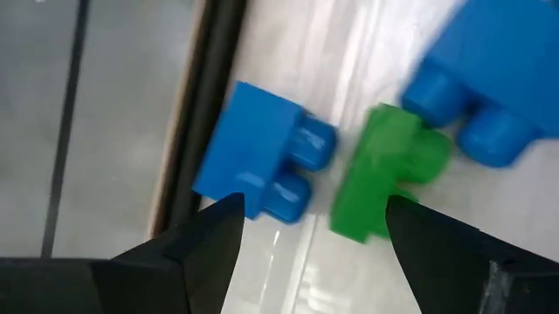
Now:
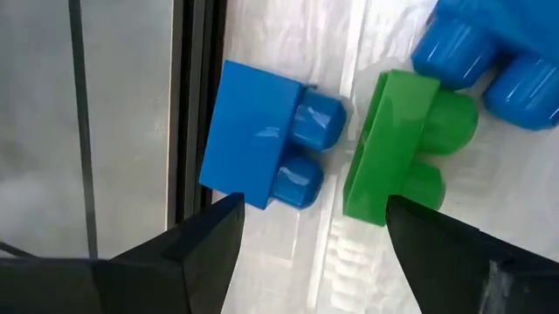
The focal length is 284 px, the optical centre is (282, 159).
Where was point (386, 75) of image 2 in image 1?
[376, 109]
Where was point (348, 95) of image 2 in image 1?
[339, 126]
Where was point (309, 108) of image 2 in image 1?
[306, 131]
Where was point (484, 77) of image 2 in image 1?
[457, 122]
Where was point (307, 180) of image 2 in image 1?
[296, 197]
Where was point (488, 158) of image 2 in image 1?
[459, 194]
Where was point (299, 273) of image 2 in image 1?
[276, 295]
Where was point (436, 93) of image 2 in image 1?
[418, 129]
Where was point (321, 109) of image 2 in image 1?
[317, 133]
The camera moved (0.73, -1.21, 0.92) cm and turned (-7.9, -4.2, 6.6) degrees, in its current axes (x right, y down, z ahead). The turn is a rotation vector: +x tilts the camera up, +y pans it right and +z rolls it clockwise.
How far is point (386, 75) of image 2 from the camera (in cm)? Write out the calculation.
In image 1: (376, 109)
Lens distortion: small
With the camera's turn undone = (376, 109) rotated by (7.9, 4.2, -6.6) degrees = (395, 53)
Parallax in y = 53 - 75 = -22 px
Pixels from centre = 53 - 159 = -106 px
Depth = (focal length * move down - pixels from centre * move ahead) / parallax = (284 * (-1.21) - (-106) * 0.92) / (-22) = (-343.64 - (-97.52)) / (-22) = -246.12 / (-22) = 11.2 cm
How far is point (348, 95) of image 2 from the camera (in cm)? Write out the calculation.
In image 1: (339, 126)
Lens distortion: small
With the camera's turn undone = (339, 126) rotated by (7.9, 4.2, -6.6) degrees = (356, 77)
Parallax in y = 77 - 95 = -18 px
Pixels from centre = 77 - 159 = -82 px
Depth = (focal length * move down - pixels from centre * move ahead) / parallax = (284 * (-1.21) - (-82) * 0.92) / (-18) = (-343.64 - (-75.44)) / (-18) = -268.2 / (-18) = 14.9 cm
